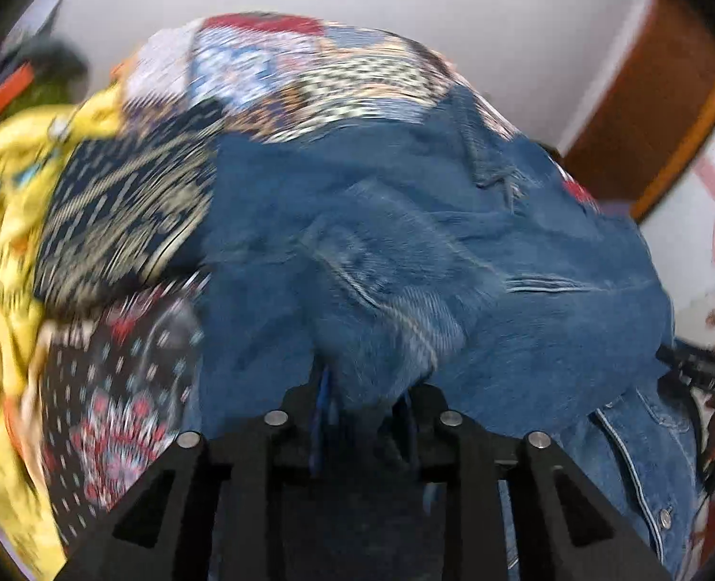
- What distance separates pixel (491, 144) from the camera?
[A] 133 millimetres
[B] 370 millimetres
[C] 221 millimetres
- C
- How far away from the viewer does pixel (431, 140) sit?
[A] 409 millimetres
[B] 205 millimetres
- B
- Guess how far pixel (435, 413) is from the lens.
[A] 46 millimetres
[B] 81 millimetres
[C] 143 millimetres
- B
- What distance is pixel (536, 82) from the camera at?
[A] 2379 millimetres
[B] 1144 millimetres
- B
